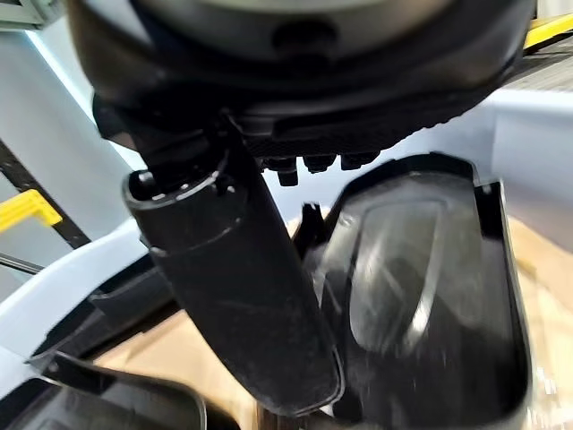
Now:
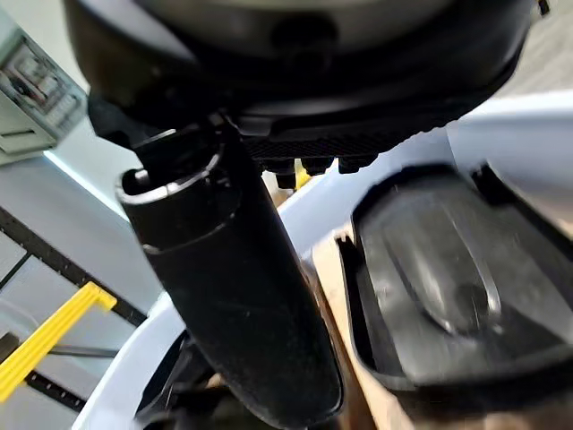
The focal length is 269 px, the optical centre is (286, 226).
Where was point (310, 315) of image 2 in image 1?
on the gripper
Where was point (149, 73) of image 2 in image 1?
on the gripper
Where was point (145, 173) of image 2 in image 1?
on the gripper
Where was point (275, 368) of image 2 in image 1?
on the gripper
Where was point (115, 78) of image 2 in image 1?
on the gripper
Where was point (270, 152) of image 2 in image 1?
on the gripper
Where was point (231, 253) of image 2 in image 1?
on the gripper
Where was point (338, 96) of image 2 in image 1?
on the gripper
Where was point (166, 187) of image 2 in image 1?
moved
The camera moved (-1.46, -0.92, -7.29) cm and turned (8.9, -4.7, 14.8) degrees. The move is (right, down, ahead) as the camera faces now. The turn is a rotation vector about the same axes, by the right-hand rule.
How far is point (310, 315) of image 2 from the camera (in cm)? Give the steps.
In image 1: it moves with the camera, so can't triangulate
Estimated depth ≈ 7.5 cm
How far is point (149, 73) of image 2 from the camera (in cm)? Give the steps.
In image 1: it moves with the camera, so can't triangulate
Estimated depth ≈ 4.8 cm
